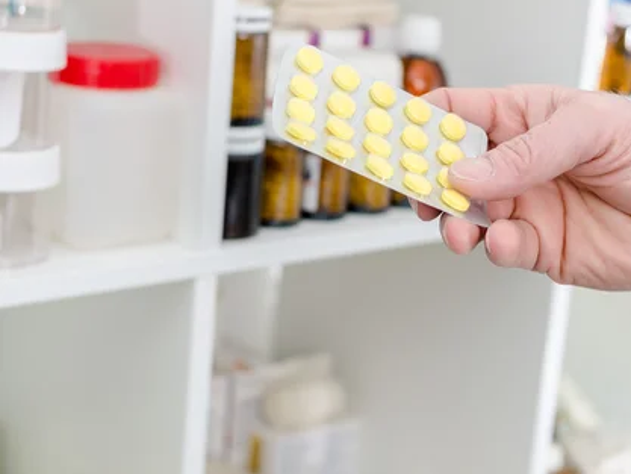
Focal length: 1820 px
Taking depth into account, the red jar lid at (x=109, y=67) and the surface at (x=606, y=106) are 0.3 meters apart.
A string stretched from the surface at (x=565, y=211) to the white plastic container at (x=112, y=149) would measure 0.3 meters.
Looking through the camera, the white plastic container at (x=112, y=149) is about 1.3 meters away.
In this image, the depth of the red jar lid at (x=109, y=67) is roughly 1.3 meters.
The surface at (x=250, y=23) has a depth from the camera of 1.3 meters.
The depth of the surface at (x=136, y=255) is 1.3 meters.
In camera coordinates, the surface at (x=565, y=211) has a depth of 1.3 meters.
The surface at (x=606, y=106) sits 1.2 meters from the camera.
